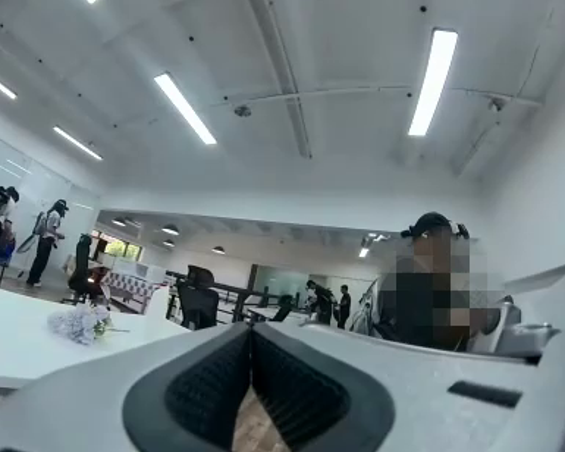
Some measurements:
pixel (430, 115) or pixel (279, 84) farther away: pixel (279, 84)
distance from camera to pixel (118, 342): 0.5 m
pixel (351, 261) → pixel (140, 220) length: 6.0 m
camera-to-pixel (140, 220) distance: 5.6 m
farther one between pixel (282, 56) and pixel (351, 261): pixel (351, 261)
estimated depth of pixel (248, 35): 2.1 m
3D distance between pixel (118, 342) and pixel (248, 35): 3.0 m
